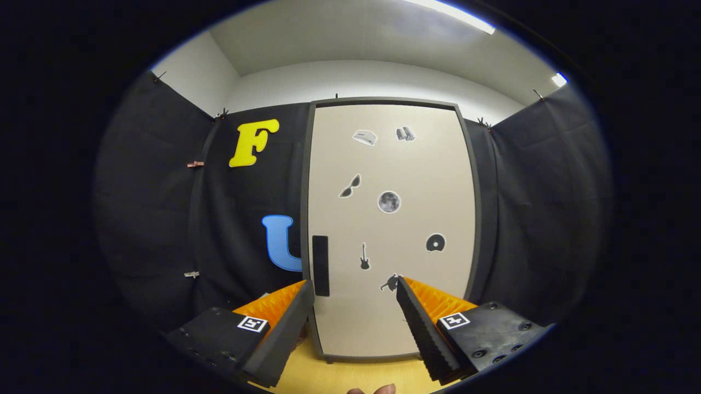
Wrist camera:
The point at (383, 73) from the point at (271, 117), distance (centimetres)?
Estimated: 85.5 cm.
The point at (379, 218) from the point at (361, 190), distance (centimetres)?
Estimated: 6.5 cm.
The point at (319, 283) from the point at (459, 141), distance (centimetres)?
Estimated: 44.8 cm.
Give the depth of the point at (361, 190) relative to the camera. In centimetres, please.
Roughly 32.4 cm.
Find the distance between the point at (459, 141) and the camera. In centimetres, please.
Somewhere near 32.4 cm.
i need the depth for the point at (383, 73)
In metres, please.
Roughly 0.935 m.
